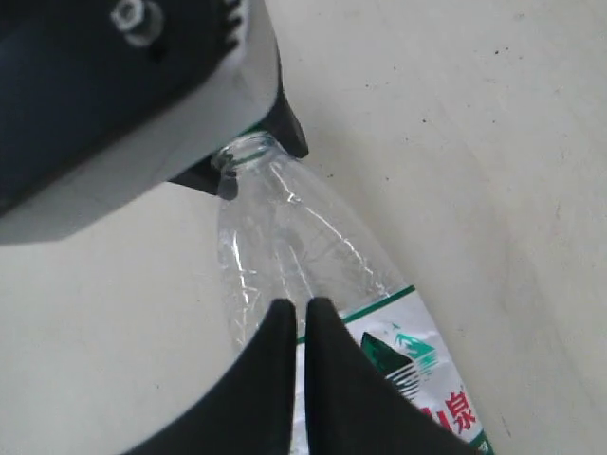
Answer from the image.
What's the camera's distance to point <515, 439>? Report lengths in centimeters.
About 18.5 cm from the camera.
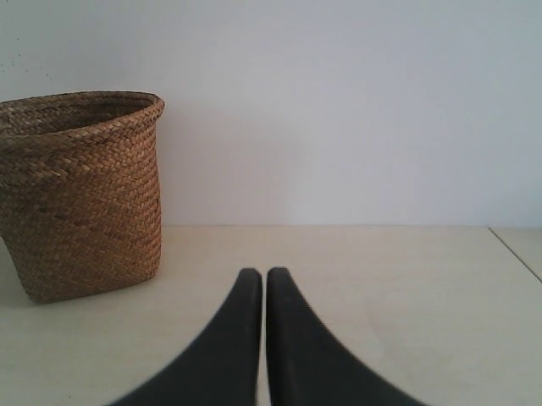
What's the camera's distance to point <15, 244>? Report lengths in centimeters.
About 49.7 cm from the camera.
